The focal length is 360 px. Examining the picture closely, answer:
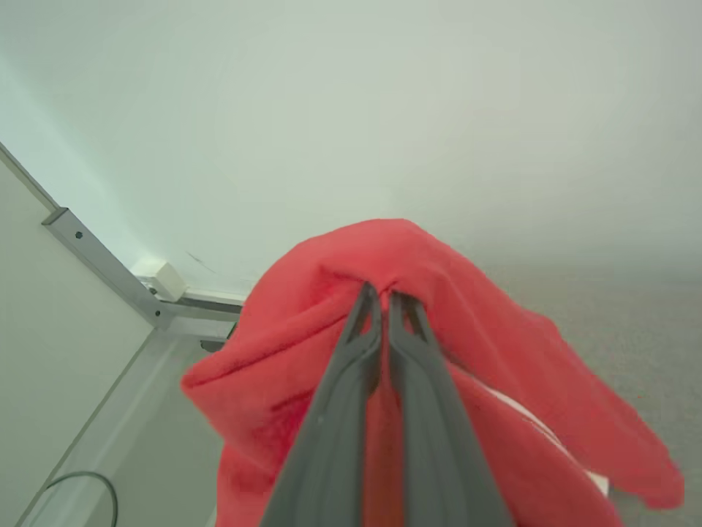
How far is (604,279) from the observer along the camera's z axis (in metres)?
0.41

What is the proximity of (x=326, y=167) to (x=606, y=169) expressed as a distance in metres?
0.31

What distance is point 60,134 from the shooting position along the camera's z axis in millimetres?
555

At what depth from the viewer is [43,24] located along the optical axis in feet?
1.47

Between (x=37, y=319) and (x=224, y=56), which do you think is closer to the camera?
(x=224, y=56)

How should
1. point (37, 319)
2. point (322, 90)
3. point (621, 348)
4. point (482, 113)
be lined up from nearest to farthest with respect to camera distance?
point (621, 348)
point (482, 113)
point (322, 90)
point (37, 319)

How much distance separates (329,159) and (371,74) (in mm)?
111

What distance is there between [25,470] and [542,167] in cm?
83.8

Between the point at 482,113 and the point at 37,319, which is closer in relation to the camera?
the point at 482,113

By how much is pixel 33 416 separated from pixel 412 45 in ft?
2.43

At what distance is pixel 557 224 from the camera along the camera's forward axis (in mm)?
389

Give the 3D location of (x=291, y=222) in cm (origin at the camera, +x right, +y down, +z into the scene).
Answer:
(-8.5, -5.8, 51.7)

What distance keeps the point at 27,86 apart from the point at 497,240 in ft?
2.26

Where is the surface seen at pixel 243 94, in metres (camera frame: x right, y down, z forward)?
(-0.124, -0.195, 0.420)

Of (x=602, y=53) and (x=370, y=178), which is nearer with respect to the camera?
(x=602, y=53)

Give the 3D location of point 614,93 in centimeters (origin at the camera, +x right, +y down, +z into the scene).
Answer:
(23.8, -15.5, 29.6)

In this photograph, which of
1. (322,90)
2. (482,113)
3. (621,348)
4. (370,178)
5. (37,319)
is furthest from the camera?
(37,319)

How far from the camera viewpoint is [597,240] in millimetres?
383

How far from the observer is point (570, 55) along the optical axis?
292 mm

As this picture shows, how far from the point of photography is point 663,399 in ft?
0.74

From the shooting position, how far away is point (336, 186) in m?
0.46

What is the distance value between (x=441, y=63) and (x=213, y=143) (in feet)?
0.99

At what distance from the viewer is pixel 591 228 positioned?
0.38 m
